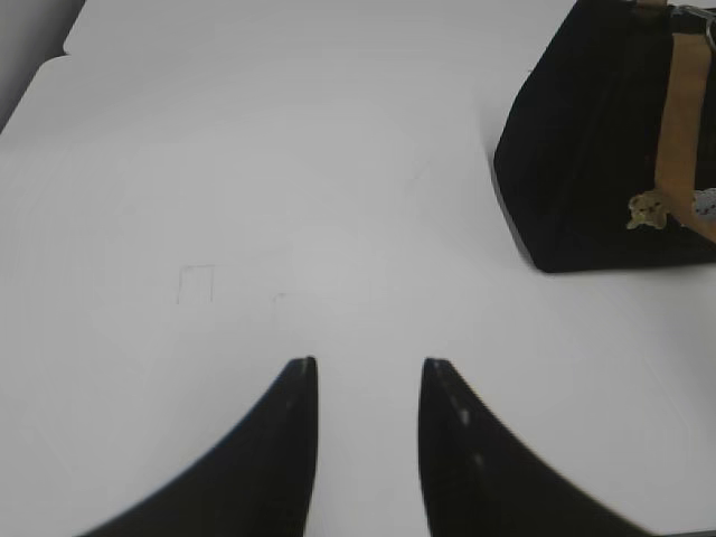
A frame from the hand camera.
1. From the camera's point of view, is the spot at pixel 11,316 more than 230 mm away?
Yes
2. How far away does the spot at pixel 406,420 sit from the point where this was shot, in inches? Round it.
14 in
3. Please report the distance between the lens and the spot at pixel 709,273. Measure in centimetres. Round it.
46 cm
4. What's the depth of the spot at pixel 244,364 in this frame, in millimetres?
394 mm
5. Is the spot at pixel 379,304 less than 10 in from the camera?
No
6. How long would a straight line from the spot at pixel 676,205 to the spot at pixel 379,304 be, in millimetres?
229 mm
